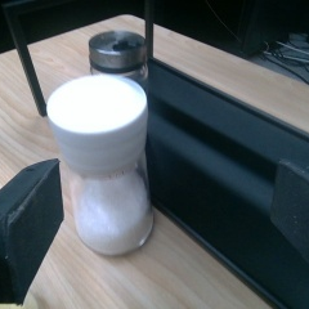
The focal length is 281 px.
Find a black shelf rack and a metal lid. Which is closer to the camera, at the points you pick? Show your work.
Black shelf rack: pixel (254, 167), depth ≈ 26.8 cm
Metal lid: pixel (118, 52), depth ≈ 22.7 cm
Comparison: 22.7 < 26.8
Closer to the camera: metal lid
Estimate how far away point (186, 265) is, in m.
0.211
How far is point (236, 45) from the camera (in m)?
1.597
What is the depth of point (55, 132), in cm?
14.0
